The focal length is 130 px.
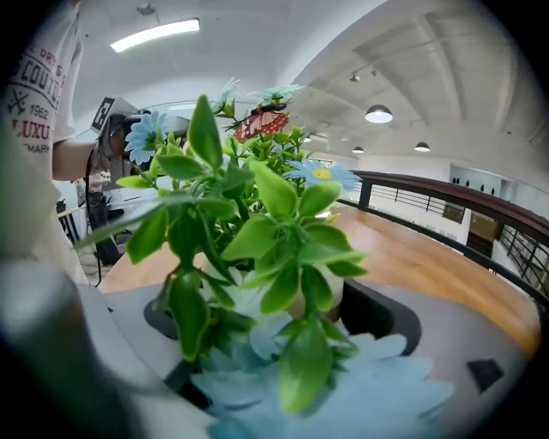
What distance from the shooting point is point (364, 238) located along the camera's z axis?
35.7cm

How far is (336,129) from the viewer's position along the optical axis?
451.2 cm

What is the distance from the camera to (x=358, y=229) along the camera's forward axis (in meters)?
0.422

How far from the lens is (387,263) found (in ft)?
0.793

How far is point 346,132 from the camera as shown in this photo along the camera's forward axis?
4.548 meters

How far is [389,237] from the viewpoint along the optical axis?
0.351 meters
